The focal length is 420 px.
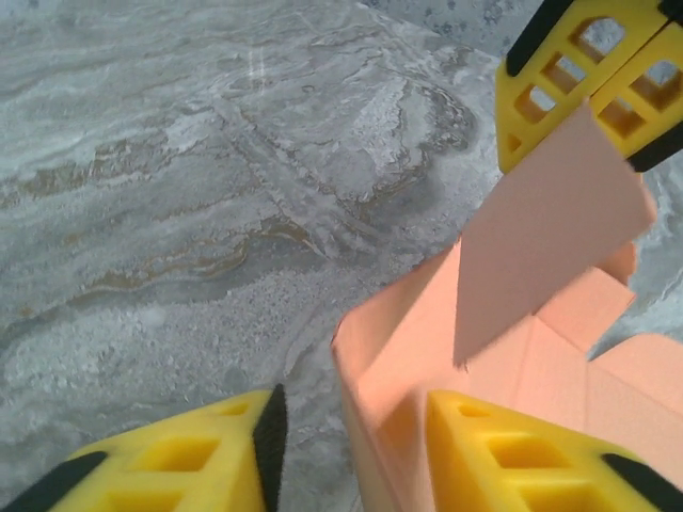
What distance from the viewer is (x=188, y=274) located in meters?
0.234

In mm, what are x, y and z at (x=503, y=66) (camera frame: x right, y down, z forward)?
(46, -56, 122)

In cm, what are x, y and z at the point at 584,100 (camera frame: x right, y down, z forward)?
(6.3, -4.2, 11.1)

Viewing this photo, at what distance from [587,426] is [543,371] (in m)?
0.032

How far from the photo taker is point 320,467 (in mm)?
183

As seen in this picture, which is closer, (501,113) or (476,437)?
(476,437)

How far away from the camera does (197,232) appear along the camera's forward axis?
0.836 ft

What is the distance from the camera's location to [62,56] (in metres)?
0.350

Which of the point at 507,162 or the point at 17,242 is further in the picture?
the point at 17,242

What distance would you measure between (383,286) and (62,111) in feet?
0.880

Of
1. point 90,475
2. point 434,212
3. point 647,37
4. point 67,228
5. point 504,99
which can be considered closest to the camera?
point 90,475

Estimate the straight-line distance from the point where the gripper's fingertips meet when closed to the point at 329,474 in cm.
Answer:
10.8

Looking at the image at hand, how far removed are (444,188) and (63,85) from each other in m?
0.308

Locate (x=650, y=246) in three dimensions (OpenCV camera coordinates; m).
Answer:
(0.235, -0.008, 0.320)

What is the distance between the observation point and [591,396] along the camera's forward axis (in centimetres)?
22.1

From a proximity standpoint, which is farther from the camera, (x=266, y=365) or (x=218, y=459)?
(x=266, y=365)

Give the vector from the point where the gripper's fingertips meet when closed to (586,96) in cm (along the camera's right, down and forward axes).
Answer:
(6.3, -7.8, 1.8)

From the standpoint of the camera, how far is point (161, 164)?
0.940ft

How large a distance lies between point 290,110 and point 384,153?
0.090 meters

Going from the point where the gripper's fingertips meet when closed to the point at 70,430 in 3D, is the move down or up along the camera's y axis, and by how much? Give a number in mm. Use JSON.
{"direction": "down", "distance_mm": 39}

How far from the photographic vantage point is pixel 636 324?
0.876 feet

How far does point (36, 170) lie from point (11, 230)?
0.172 ft

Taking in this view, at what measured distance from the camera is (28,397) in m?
0.181

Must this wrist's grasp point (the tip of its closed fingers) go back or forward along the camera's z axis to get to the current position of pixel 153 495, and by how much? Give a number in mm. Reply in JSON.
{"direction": "back", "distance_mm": 34}

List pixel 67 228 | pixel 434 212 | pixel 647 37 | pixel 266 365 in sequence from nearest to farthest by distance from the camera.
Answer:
pixel 647 37 < pixel 266 365 < pixel 67 228 < pixel 434 212

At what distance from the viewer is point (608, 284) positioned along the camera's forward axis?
0.238 meters

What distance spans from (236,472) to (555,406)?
19.7 cm
